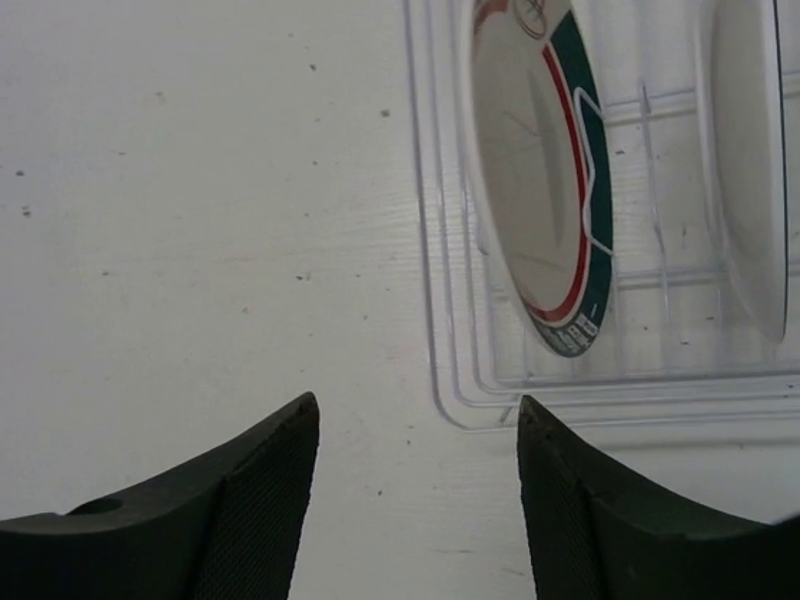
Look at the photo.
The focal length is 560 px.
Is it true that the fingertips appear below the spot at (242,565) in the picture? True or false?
False.
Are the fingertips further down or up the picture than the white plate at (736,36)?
The fingertips are further down in the picture.
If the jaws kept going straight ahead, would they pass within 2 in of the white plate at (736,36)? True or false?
false
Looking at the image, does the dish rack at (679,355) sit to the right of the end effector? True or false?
true
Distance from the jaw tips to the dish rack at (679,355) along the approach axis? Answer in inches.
About 5.7 in, forward only.
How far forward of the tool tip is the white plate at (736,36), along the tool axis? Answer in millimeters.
Estimated 111 mm.
